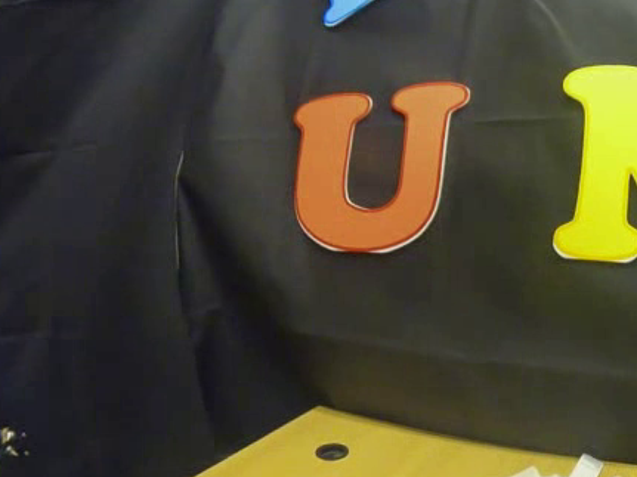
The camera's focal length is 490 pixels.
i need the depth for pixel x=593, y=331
Approx. 547 millimeters.
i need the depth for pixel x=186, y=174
Approx. 830 millimeters.
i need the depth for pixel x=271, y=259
Approx. 860 millimeters.
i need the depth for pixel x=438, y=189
Approx. 692 millimeters.
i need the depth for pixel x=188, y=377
Approx. 874 millimeters.
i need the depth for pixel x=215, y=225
Approx. 875 millimeters.
